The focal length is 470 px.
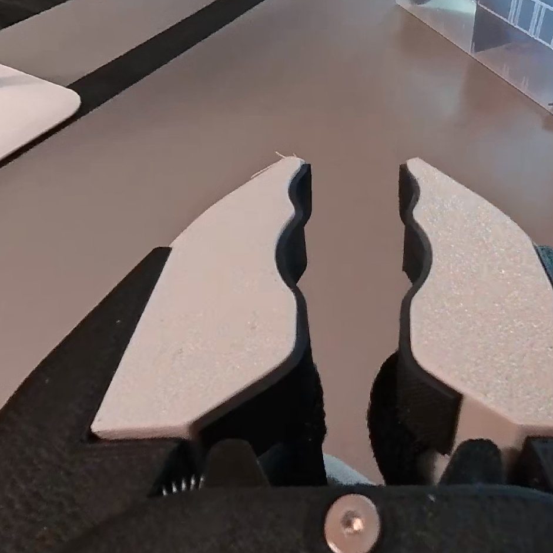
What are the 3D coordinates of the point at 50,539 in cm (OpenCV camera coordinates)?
(-2.3, 2.8, 6.2)

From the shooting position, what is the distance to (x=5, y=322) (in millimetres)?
279

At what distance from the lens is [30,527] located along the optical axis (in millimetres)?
64

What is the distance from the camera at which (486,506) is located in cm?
5.2

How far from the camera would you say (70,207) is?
325mm

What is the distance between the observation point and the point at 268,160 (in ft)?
1.081

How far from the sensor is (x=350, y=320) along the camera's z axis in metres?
0.248

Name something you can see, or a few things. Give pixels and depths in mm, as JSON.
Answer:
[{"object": "black strip", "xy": [208, 14], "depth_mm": 476}]

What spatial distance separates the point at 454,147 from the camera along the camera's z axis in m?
0.314

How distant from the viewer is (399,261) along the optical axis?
0.264m
